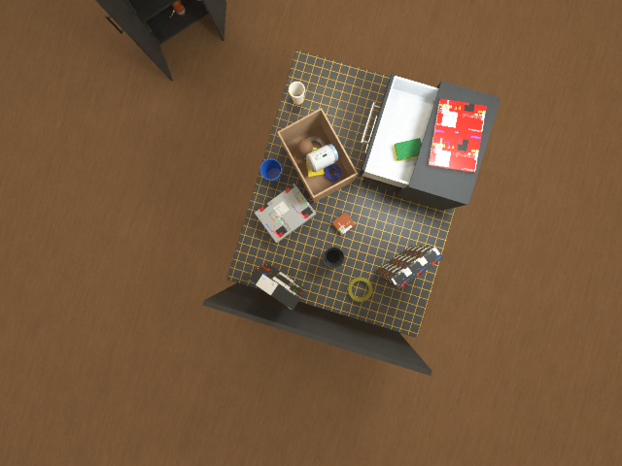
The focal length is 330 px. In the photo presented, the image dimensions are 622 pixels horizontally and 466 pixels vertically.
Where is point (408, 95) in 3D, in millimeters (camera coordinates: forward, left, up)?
(1326, -397, 559)

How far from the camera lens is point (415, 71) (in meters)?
2.228

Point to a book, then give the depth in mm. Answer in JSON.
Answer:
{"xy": [457, 136], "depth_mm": 1189}

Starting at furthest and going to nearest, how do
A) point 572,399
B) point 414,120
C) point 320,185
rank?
1. point 572,399
2. point 320,185
3. point 414,120

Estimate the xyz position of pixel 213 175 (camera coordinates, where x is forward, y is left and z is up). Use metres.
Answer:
(2.250, 0.674, 0.399)

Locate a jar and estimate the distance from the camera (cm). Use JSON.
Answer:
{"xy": [322, 157], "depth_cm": 129.4}

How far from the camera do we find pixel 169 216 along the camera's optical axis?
225.2 cm

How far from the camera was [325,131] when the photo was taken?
56.80 inches

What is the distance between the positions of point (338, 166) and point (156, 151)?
4.847 ft

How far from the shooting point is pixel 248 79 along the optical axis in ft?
7.405

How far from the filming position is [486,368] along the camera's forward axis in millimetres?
2176

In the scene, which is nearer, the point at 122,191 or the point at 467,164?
the point at 467,164

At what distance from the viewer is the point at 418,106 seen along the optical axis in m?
1.324

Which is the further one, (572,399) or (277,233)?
(572,399)

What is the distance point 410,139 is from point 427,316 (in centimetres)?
133.5

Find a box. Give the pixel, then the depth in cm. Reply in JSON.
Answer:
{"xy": [277, 284], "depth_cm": 117.3}

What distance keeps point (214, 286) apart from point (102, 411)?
1.149 m

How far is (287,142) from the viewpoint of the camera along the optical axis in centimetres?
144.9

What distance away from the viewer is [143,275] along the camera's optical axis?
224.9cm

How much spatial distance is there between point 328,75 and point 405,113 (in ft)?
1.326
